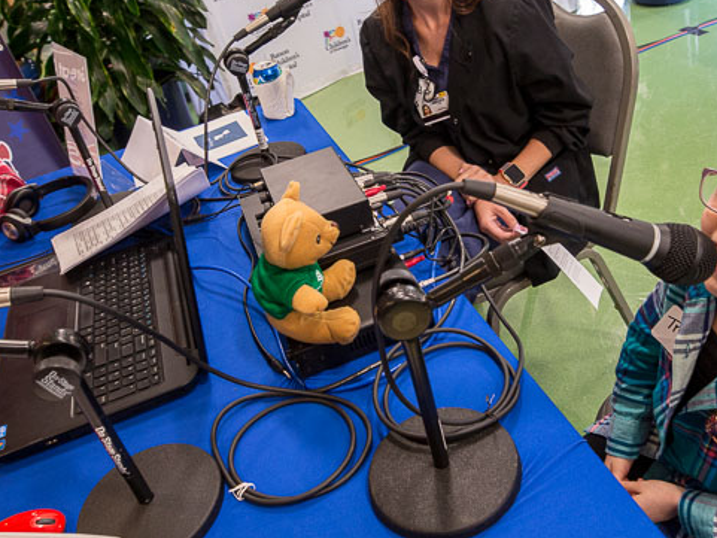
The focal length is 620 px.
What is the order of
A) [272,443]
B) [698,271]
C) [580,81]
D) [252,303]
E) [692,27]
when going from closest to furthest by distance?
[698,271], [272,443], [252,303], [580,81], [692,27]

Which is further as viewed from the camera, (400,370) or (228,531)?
(400,370)

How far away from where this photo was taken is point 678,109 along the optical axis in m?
2.94

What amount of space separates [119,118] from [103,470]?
1.94m

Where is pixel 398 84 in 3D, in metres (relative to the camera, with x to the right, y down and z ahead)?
(0.11, -0.52, 1.72)

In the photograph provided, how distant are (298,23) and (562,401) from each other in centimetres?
269

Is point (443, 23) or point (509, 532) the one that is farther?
point (443, 23)

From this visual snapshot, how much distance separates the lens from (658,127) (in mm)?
2850

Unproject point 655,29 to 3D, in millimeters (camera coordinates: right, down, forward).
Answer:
(1710, -1408, 3710)

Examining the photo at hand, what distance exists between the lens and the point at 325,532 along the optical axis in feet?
2.48

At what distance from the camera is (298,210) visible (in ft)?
2.87

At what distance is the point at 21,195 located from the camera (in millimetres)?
1530

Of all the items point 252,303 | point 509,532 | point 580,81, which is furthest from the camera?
point 580,81

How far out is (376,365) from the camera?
951 mm

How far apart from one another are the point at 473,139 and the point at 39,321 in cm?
116

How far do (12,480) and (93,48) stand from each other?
1.88 meters

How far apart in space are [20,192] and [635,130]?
254cm

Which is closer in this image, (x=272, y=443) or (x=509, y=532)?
(x=509, y=532)

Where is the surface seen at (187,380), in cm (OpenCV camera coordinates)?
(-27, 17, 95)

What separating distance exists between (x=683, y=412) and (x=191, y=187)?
98 cm

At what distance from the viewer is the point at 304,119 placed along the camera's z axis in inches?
69.2

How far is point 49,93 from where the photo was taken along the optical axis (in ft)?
7.62

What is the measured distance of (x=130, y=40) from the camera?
7.66ft
